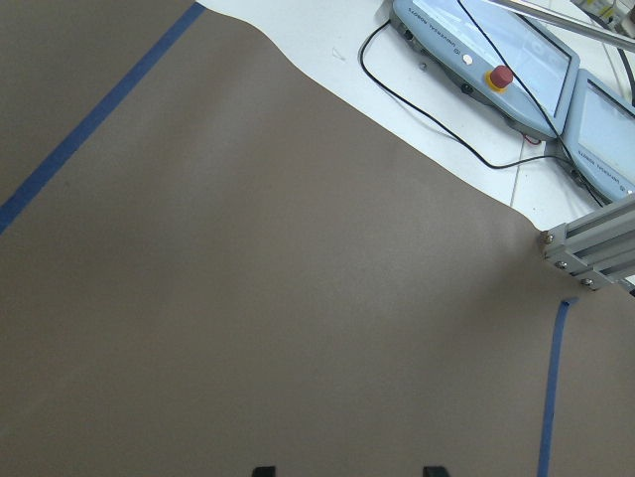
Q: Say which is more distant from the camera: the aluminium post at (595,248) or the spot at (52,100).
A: the aluminium post at (595,248)
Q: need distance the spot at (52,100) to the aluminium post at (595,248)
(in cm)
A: 43.3 centimetres
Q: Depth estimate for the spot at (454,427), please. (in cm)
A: 32.6 centimetres
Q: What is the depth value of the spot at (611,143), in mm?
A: 704 millimetres
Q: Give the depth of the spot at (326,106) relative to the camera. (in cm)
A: 39.1 centimetres
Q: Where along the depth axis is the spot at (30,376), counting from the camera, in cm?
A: 23.7 centimetres
